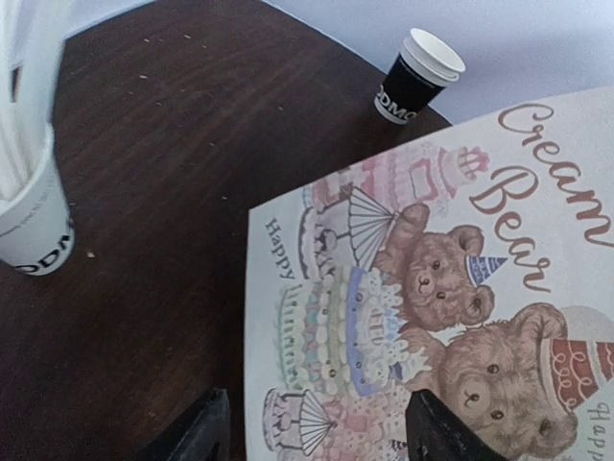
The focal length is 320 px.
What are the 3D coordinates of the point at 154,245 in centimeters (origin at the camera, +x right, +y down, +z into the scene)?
(-13.1, 0.4, 24.2)

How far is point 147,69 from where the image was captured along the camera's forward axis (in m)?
0.32

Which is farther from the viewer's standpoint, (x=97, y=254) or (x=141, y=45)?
(x=141, y=45)

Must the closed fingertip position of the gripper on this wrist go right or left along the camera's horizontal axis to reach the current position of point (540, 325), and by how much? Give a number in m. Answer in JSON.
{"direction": "right", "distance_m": 0.086}

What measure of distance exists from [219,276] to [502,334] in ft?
0.69

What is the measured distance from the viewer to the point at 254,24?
44.0cm

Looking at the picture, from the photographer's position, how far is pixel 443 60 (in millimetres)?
345

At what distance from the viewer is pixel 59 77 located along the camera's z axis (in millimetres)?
266

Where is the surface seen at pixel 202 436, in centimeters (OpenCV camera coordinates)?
(-3.1, 5.4, 7.4)

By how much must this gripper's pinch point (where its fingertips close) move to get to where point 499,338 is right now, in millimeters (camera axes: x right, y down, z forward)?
(73, -13, 19)

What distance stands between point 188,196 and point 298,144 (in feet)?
0.46

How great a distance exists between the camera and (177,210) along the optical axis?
26.2 cm

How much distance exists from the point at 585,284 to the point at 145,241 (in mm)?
284

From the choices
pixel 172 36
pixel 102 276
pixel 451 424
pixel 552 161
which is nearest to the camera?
pixel 451 424

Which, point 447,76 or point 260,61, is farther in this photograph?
point 260,61

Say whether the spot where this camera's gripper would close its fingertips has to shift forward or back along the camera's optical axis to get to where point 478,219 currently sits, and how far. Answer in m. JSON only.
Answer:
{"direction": "forward", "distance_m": 0.037}

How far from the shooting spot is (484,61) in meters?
0.46

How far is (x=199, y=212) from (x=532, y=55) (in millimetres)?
576

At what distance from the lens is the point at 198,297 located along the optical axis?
0.24 metres

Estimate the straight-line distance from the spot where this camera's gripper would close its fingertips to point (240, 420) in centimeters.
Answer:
15.1

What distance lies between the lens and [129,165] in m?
0.26

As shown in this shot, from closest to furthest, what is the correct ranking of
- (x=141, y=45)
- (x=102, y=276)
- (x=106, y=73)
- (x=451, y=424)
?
(x=451, y=424) < (x=102, y=276) < (x=106, y=73) < (x=141, y=45)

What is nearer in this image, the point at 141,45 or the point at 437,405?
the point at 437,405

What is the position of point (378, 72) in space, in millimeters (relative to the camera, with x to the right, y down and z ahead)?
(109, -290, 501)

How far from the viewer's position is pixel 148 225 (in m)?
0.25

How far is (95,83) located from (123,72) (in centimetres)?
3.7

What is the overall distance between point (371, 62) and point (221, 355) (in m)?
0.58
